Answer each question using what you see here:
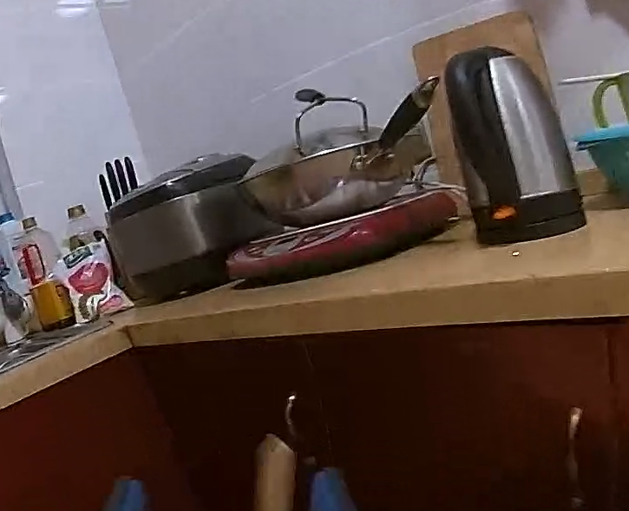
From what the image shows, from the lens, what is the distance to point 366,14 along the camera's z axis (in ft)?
3.485

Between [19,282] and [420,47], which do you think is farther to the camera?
[19,282]

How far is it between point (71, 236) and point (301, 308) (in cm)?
79.6

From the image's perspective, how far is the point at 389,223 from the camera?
748mm

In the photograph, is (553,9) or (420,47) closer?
(553,9)

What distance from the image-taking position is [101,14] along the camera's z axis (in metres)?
1.573

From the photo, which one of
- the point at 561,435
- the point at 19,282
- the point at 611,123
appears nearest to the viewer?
the point at 561,435

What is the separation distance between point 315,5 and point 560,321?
3.145ft

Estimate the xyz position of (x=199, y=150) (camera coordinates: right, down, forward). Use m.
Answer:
(-0.312, -0.302, 1.462)

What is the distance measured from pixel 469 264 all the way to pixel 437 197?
0.342 m

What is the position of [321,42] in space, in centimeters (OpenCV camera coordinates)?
(3.0, -48.7, 114.7)

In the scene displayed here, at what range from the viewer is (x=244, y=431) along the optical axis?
0.739m

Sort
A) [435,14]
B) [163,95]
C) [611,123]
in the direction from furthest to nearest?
[163,95] > [435,14] > [611,123]

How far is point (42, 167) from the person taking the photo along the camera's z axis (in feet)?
4.432

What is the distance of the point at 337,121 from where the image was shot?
766mm

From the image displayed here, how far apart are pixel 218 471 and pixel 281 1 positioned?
103.5 cm

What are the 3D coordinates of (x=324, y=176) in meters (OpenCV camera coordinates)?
(0.017, -0.118, 0.793)

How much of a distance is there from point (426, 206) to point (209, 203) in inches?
15.31

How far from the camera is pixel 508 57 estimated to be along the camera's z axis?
0.584 m

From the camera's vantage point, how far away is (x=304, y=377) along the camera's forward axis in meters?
0.631

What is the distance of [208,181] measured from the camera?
3.185ft

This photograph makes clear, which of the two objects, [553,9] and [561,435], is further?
[553,9]

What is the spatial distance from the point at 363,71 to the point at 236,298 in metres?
0.626
